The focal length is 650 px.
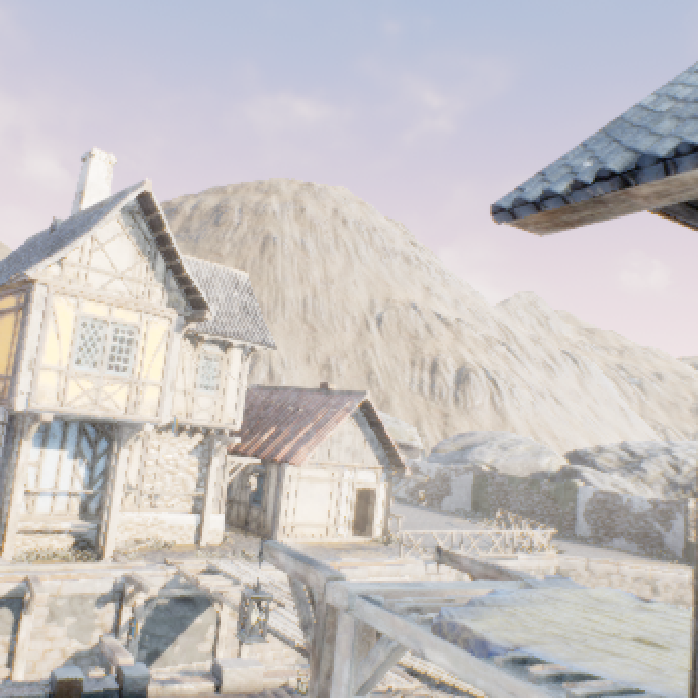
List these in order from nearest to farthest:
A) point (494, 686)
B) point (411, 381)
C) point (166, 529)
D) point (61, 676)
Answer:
point (494, 686) → point (61, 676) → point (166, 529) → point (411, 381)

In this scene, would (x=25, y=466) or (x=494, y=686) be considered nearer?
(x=494, y=686)

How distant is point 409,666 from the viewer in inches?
490

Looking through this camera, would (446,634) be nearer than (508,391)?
Yes

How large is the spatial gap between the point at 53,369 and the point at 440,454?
38427 mm

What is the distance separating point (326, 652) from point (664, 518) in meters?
34.1

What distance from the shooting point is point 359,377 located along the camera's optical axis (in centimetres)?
7585

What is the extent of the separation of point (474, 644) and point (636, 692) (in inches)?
39.2

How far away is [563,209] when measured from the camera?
13.0 feet

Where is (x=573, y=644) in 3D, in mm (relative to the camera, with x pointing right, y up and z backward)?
(1540, -2089, -4877)

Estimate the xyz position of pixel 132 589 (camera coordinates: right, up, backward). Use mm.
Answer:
(-5534, -6074, -15831)

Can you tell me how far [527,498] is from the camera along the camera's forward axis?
41401 mm

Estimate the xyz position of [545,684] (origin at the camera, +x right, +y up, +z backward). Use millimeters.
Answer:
(1209, -2141, -4375)

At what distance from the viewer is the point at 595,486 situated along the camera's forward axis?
40893 millimetres

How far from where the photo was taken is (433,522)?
3698 cm

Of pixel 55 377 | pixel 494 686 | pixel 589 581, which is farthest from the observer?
pixel 589 581

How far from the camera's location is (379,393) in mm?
73472

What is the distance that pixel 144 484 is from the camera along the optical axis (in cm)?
2052

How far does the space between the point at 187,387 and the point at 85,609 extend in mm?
7689

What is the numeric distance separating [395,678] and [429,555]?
13445 mm

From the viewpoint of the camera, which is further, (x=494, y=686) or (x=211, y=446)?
(x=211, y=446)

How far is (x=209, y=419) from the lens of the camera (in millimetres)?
21600

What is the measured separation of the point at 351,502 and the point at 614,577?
12.9 m
